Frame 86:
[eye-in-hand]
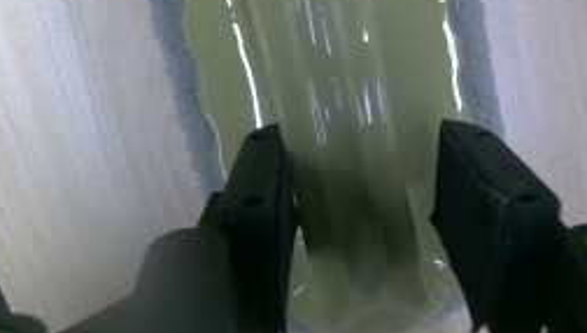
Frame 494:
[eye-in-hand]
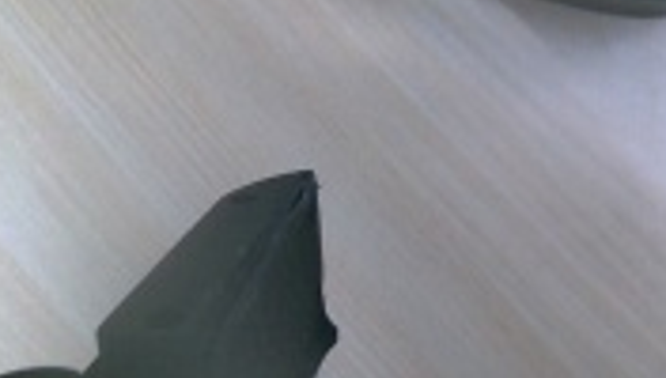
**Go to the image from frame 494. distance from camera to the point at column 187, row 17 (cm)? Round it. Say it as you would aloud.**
Nineteen centimetres

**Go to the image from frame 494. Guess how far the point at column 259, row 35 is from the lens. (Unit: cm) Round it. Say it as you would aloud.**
Nineteen centimetres

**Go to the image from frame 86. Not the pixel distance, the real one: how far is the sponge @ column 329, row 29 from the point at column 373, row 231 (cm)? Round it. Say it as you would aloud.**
Four centimetres

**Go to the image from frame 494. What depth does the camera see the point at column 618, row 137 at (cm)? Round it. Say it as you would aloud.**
Seventeen centimetres

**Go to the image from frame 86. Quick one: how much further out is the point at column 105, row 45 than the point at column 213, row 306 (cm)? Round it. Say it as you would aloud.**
Nine centimetres

